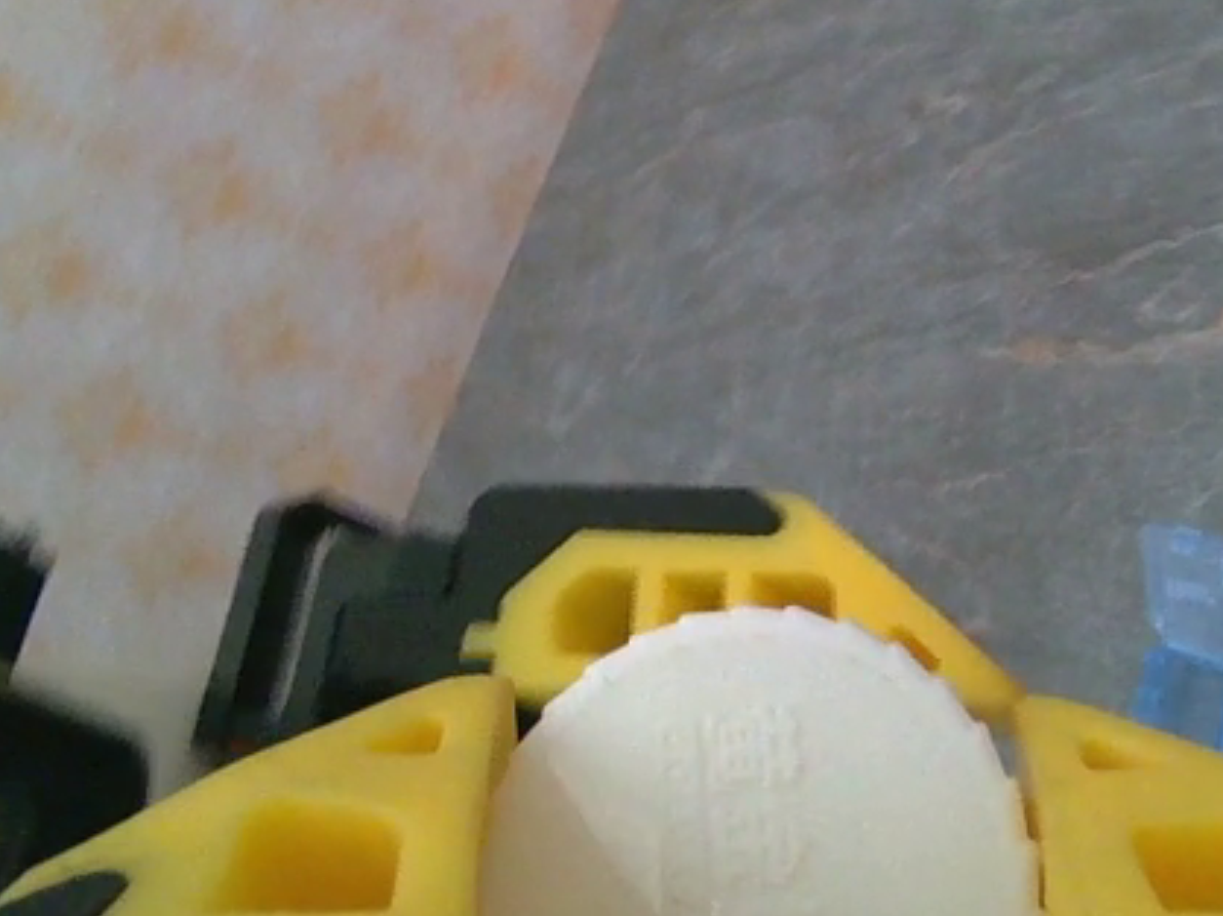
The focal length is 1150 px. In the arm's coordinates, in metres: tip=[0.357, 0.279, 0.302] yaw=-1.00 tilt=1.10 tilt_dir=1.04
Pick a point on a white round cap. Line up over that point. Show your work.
White round cap: pixel (759, 826)
Going straight down, the gripper lands at: (786, 751)
Error right in the picture ≈ 0.009 m (measured in the arm's xy plane; from this camera angle, the point appears left of the landing spot)
Error up in the picture ≈ -0.006 m
Picture right, in the arm's axes = (cos(yaw), sin(yaw)) = (cos(-1.00), sin(-1.00)) = (0.540, -0.841)
Picture up, in the arm's axes = (-sin(yaw), cos(yaw)) = (0.841, 0.540)
Move = error right × picture right + error up × picture up = 0.009 × (0.540, -0.841) + (-0.006) × (0.841, 0.540) = (0.000, -0.011) m
Goal = tip + move = (0.357, 0.279) + (0.000, -0.011) = (0.357, 0.268) m
Distance to move = √(0.000² + (-0.011)²) = 0.011 m
Lined up before moving (within 0.02 m)? 0.011 < 0.02, so yes
